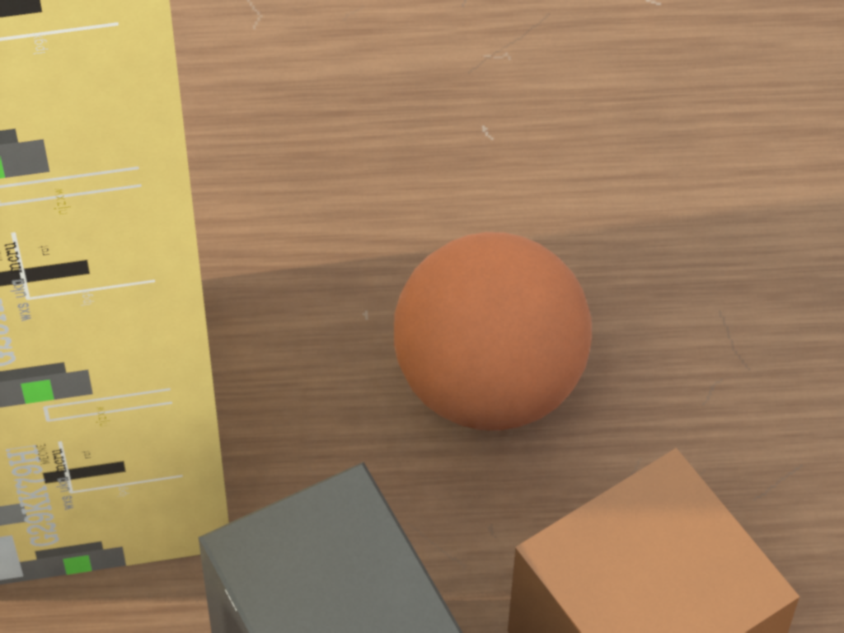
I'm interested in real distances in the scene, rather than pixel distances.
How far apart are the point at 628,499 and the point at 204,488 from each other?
0.283 ft

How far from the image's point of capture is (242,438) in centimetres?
57.1

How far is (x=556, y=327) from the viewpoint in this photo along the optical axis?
54.4cm

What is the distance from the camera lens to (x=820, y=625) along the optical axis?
1.802 ft

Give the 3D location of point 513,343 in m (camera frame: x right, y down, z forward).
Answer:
(0.019, 0.006, 0.540)

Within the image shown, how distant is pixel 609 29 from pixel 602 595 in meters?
0.175

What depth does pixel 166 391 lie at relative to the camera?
1.621 feet

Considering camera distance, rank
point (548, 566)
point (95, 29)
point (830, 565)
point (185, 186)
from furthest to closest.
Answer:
1. point (830, 565)
2. point (548, 566)
3. point (185, 186)
4. point (95, 29)

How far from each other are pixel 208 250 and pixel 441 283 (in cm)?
7.4

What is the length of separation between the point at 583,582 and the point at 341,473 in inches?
2.13

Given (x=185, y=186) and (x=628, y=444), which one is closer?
(x=185, y=186)

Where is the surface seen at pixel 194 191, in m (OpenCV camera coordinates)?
(-0.053, -0.029, 0.605)

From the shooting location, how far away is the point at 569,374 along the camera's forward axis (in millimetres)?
550

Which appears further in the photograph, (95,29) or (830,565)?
(830,565)

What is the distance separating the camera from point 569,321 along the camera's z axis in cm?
54.6

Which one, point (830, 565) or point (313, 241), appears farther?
point (313, 241)

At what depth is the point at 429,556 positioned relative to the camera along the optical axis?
21.91 inches

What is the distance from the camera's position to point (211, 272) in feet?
1.946

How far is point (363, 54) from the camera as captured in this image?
62.6 cm

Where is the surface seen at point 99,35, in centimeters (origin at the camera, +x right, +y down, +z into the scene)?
(-5.0, -4.3, 39.9)

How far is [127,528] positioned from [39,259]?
0.347 ft

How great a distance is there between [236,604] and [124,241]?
76 mm

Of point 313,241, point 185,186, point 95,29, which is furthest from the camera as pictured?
point 313,241
